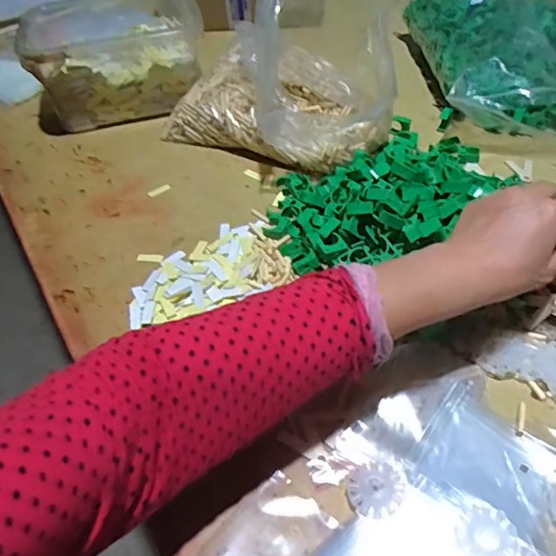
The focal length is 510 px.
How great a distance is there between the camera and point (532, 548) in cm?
33.9

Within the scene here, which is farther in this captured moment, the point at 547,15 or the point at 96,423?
the point at 547,15

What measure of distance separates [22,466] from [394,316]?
0.221 m

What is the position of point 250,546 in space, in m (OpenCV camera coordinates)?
(-0.019, 0.181, 0.354)

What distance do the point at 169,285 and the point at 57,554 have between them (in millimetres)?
294

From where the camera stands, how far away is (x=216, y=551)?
1.153ft

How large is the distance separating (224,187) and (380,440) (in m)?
0.350

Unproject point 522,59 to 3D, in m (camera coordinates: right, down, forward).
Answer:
(0.321, -0.288, 0.660)

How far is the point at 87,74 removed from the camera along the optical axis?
64.7cm

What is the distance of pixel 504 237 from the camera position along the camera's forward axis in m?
0.368

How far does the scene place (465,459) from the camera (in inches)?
15.13

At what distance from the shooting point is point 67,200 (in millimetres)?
606

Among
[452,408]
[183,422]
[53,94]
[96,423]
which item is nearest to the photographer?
[96,423]

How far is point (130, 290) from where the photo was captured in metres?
0.501

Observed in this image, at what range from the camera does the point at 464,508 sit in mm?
356

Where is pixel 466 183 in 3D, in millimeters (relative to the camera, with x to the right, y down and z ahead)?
(182, -91, 491)

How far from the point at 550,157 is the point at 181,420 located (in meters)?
0.571

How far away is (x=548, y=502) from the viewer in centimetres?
36.1

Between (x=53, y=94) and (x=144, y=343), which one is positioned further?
(x=53, y=94)

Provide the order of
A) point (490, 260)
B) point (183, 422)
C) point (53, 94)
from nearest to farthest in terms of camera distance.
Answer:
1. point (183, 422)
2. point (490, 260)
3. point (53, 94)

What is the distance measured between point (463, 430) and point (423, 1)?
2.158 ft

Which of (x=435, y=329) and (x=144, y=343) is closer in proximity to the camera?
(x=144, y=343)

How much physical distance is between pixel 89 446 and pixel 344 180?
39.4 centimetres
